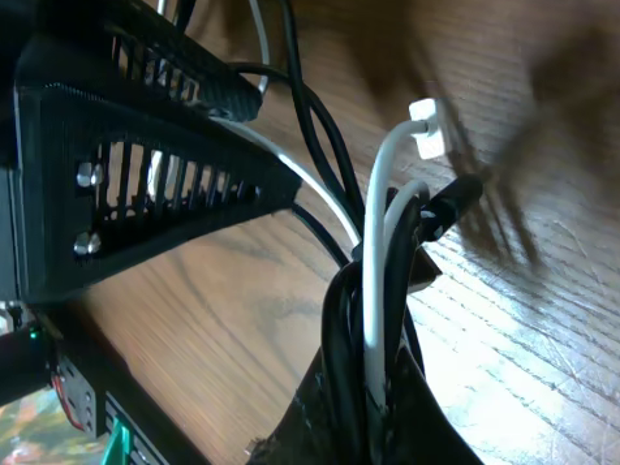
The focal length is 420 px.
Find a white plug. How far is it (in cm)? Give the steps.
Pixel: (427, 107)
Opposite edges: (423, 99), (437, 155)
Size in the image = sqrt((437 - 423)^2 + (155 - 99)^2) = 58 px
Real size: about 2.2 cm
Distance from the camera = focal length * real size / size in the image = 420 * 2.2 / 58 = 15.9 cm
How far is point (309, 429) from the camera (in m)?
0.060
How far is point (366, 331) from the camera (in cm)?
7.7
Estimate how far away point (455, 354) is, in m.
0.174
